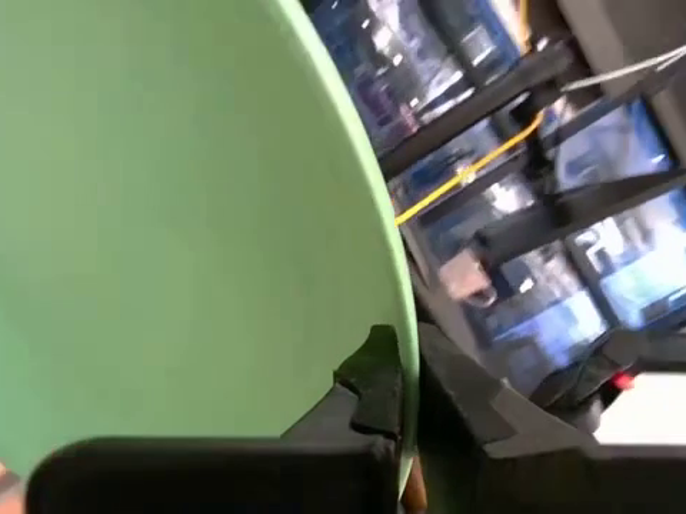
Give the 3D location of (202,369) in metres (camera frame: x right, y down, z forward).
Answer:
(-0.048, 0.039, 0.160)

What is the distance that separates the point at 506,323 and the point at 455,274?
2454 mm

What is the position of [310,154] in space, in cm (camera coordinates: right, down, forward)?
(-0.8, -2.4, 11.1)

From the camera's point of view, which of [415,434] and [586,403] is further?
[586,403]

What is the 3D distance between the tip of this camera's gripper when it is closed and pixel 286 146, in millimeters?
55

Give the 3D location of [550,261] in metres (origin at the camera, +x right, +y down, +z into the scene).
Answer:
(1.483, 0.036, 3.262)

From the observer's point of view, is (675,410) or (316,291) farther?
(675,410)

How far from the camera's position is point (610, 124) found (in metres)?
2.96

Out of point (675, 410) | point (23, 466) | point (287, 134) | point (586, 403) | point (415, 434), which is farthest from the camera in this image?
point (675, 410)

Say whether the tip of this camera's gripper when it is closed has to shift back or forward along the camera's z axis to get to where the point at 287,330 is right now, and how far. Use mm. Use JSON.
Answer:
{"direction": "forward", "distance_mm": 31}

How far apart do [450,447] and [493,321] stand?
3.49 meters

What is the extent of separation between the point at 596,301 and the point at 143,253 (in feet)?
11.79

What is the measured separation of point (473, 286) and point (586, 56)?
2.27 meters

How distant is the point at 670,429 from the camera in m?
2.68

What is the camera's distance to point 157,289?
0.16 m

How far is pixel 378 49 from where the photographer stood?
309.8cm

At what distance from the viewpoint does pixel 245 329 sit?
149mm

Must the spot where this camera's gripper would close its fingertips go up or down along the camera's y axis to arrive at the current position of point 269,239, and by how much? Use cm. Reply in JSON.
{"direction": "up", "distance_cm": 2.5}

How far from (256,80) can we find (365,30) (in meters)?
3.33

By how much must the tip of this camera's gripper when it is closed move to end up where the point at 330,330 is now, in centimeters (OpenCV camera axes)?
(-1.6, 0.1, 2.2)

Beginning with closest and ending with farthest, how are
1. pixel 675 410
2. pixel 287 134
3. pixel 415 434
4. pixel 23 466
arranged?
1. pixel 415 434
2. pixel 287 134
3. pixel 23 466
4. pixel 675 410

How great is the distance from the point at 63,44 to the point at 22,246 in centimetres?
7.6

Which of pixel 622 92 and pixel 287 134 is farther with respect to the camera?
pixel 622 92

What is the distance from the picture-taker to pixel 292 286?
0.14m

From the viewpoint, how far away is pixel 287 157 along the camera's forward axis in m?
0.12

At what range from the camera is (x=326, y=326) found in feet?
0.43

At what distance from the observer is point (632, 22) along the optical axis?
256.8cm
